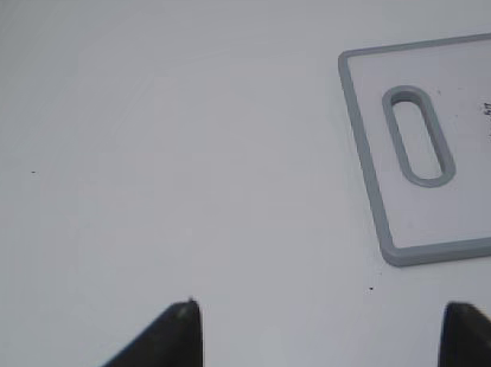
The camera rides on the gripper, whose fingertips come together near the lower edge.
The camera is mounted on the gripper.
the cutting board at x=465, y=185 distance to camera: 0.428 m
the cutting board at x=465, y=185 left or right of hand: Right
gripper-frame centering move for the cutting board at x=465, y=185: 0.111 m right; 0.072 m down
